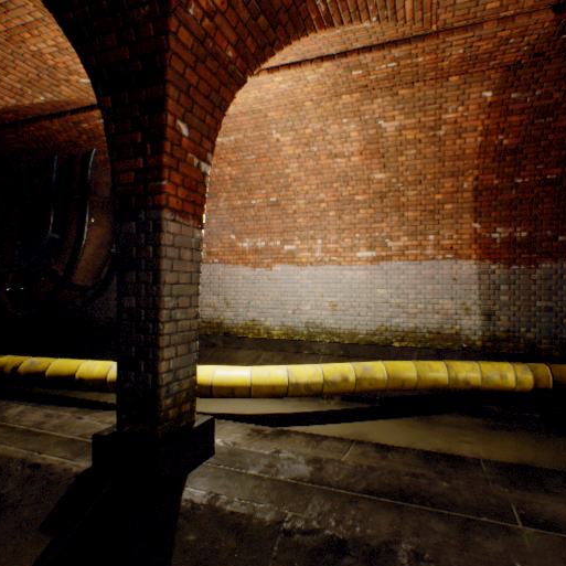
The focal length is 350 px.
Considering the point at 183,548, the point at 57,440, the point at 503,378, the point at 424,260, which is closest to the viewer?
the point at 183,548

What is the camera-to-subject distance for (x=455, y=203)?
6200 mm

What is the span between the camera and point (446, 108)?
5331mm

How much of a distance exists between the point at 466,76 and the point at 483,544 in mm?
5463

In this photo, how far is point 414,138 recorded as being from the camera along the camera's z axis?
19.2 feet

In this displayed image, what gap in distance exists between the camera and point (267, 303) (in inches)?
307

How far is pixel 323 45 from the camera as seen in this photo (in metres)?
4.33

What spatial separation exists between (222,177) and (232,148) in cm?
77

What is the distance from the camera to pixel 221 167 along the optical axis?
24.3 feet

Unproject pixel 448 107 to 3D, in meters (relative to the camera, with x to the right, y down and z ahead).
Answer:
(2.58, -2.73, 5.31)

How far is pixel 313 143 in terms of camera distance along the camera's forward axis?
644 cm

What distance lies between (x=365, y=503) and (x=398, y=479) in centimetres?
40

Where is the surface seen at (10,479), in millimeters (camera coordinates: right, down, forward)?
(-1949, 1409, 2678)

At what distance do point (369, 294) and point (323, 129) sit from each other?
3.17 m

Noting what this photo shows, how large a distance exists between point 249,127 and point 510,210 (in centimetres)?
484

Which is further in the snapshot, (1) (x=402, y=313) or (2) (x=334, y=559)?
(1) (x=402, y=313)

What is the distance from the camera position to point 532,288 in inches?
230

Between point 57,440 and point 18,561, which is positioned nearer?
point 18,561

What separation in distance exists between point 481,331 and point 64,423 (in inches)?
246

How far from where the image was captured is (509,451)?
379cm

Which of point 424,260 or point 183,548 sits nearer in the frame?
point 183,548

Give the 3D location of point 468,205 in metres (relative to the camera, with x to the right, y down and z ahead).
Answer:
(3.34, -1.39, 6.13)

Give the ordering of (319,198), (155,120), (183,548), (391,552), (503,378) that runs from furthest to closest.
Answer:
1. (319,198)
2. (503,378)
3. (155,120)
4. (183,548)
5. (391,552)
